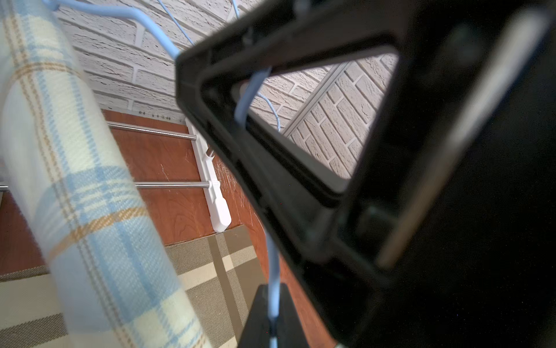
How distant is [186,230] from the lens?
454 millimetres

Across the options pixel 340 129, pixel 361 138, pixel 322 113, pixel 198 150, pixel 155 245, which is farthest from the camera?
pixel 322 113

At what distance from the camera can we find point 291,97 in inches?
29.85

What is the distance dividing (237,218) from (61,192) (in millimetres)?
456

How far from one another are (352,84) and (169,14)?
572mm

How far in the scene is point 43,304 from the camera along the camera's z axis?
278 mm

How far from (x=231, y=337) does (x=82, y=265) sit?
0.39 metres

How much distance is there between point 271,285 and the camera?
0.08 metres

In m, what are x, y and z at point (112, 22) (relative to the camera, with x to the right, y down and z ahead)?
(-0.335, -0.307, 0.406)

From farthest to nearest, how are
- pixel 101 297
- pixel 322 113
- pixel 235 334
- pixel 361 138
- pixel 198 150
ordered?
pixel 322 113, pixel 361 138, pixel 198 150, pixel 235 334, pixel 101 297

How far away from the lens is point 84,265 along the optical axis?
10.1 cm

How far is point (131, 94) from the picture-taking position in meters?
0.53

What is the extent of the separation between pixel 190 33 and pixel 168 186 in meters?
0.35

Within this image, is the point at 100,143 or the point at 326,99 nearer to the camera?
the point at 100,143

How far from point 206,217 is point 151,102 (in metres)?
0.36

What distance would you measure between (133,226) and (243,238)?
1.404 ft

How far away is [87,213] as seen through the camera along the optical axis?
0.10 metres

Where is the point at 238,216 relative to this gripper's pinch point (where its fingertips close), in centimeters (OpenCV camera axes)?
(-10.0, 4.9, 46.3)

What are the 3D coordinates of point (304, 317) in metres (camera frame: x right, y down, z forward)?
(0.081, 0.337, 0.510)

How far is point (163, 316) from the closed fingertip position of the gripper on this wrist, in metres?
0.07

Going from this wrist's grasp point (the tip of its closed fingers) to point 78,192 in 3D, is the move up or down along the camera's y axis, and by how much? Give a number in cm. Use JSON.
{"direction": "up", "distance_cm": 4.4}

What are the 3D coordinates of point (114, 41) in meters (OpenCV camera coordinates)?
(-0.352, -0.287, 0.432)

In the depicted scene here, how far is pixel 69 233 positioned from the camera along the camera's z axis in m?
0.10

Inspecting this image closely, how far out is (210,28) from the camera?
18.90 inches

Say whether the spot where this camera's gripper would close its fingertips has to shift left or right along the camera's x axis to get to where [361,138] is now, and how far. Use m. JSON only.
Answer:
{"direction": "right", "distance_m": 0.300}

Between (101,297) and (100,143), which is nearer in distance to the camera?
(101,297)

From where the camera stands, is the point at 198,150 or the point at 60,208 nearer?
the point at 60,208
